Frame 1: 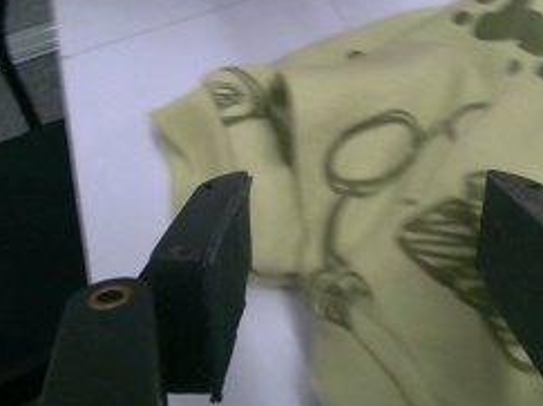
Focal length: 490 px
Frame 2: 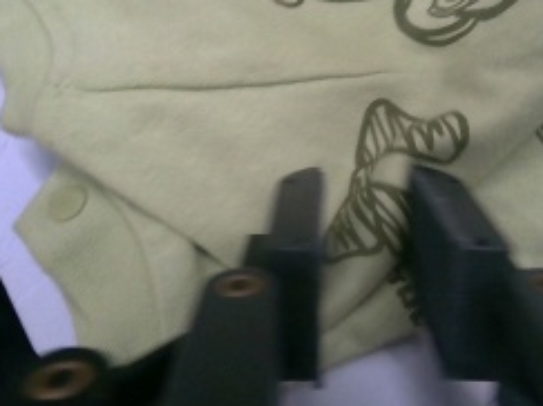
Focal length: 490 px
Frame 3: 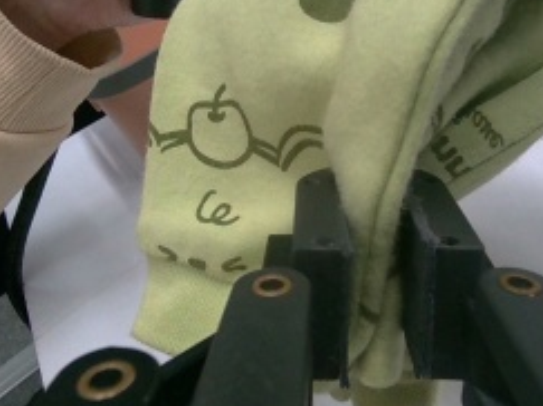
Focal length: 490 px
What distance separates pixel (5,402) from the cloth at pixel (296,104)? Roughly 1346 mm.
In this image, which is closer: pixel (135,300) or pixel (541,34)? Pixel (541,34).
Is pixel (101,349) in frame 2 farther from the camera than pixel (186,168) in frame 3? No.
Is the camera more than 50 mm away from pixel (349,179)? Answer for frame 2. Yes.
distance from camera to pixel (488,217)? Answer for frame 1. Roughly 91 mm.
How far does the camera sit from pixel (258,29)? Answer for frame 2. Roughly 113 mm.
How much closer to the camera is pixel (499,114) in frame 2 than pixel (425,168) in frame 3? 41 mm.
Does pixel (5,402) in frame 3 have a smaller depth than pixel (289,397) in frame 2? No.
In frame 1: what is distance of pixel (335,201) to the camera Roughly 133 mm.
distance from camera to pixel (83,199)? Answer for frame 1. Roughly 166 mm.
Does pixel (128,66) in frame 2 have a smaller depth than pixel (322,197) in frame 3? No.
